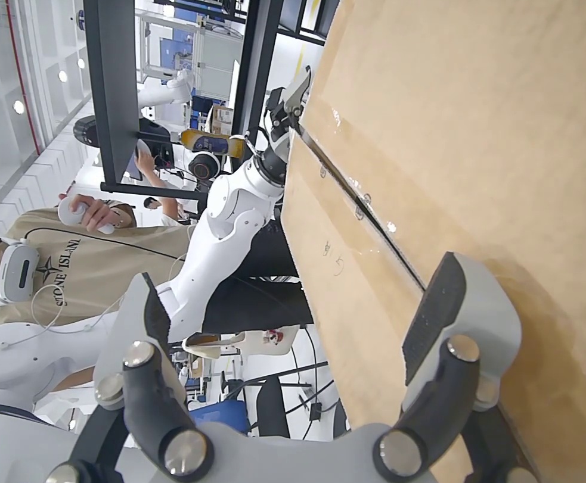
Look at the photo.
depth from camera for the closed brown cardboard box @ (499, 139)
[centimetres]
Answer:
About 10 cm from the camera.
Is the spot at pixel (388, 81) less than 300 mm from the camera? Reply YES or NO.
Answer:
YES.
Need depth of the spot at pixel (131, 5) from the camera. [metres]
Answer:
I'd estimate 0.73 m.
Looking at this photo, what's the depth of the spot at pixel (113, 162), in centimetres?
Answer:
That's 71 cm.
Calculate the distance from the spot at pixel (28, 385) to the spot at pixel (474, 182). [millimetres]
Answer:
648 mm
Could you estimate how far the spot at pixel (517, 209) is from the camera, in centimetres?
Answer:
9 cm.
